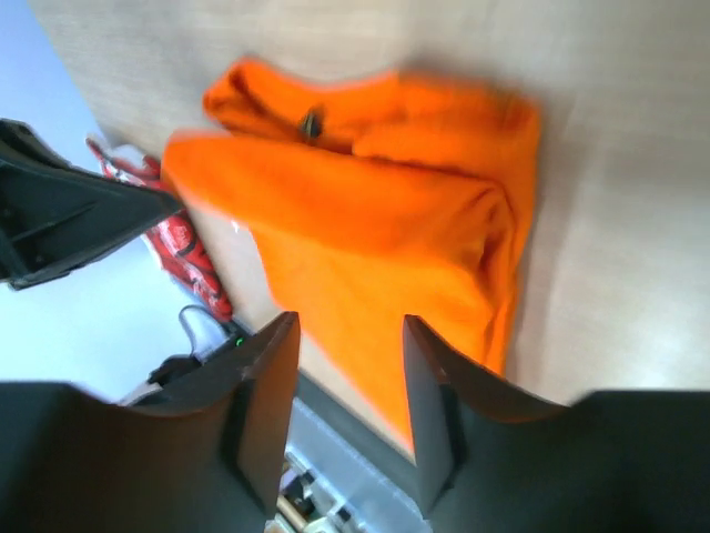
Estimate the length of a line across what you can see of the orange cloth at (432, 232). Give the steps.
Physical size ≈ 16.3 cm
Edge pixels: (292, 79), (512, 319)
Size in pixels = √((512 − 292)² + (319 − 79)²) = 326 px
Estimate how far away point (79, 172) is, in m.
0.253
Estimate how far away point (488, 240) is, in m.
0.170
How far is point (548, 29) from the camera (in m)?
0.127
